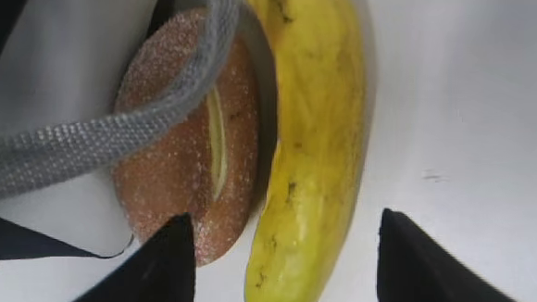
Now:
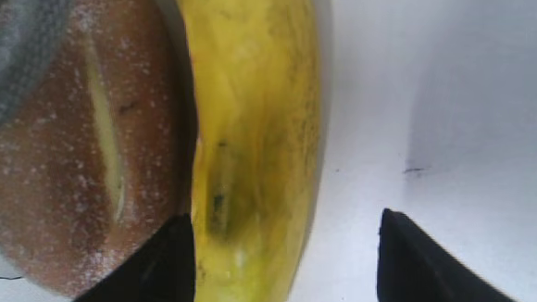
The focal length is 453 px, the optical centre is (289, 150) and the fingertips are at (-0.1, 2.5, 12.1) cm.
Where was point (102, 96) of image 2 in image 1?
[216, 108]
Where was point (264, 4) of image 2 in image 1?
[335, 49]
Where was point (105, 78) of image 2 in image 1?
[220, 95]
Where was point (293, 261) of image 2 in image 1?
[338, 243]
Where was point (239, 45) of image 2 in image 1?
[315, 77]
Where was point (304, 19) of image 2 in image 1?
[359, 63]
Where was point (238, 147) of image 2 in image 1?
[310, 149]
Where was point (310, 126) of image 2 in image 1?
[359, 139]
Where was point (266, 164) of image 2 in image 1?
[329, 162]
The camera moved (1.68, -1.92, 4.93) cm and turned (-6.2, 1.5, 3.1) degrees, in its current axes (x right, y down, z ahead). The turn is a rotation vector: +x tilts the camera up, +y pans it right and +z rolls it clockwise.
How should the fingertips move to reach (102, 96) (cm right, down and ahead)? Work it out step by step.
In image 1: (216, 108)
Lens distortion: small
Without the rotation = (216, 108) rotated by (6.2, -1.5, -3.1) degrees = (199, 62)
Disparity in x = 199 - 102 = 97 px
Pixels from centre = 199 - 289 = -90 px
Depth = (focal length * move right - pixels from centre * move ahead) / disparity = (453 * 1.68 - (-90) * 4.93) / 97 = (761.04 - (-443.7)) / 97 = 1204.74 / 97 = 12.4 cm
Right of the camera = (x - centre x) * depth / focal length = (102 - 289) * 12.4 / 453 = -5.1 cm
Down from the camera = (y - centre y) * depth / focal length = (96 - 150) * 12.4 / 453 = -1.5 cm
From the fingertips = (right, down, depth) - fingertips = (-5.1, -1.5, 12.4) - (-0.1, 2.5, 12.1) = (-5.0, -4.0, 0.3) cm
If I closed now, would that point be between the fingertips? no
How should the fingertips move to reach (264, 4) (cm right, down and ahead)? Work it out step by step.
In image 1: (335, 49)
Lens distortion: small
Without the rotation = (335, 49) rotated by (6.2, -1.5, -3.1) degrees = (317, -6)
Disparity in x = 317 - 264 = 53 px
Pixels from centre = 317 - 289 = 28 px
Depth = (focal length * move right - pixels from centre * move ahead) / disparity = (453 * 1.68 - 28 * 4.93) / 53 = (761.04 - 138.04) / 53 = 623 / 53 = 11.8 cm
Right of the camera = (x - centre x) * depth / focal length = (264 - 289) * 11.8 / 453 = -0.7 cm
Down from the camera = (y - centre y) * depth / focal length = (4 - 150) * 11.8 / 453 = -3.8 cm
From the fingertips = (right, down, depth) - fingertips = (-0.7, -3.8, 11.8) - (-0.1, 2.5, 12.1) = (-0.6, -6.3, -0.3) cm
If I closed now, would that point be between the fingertips? no
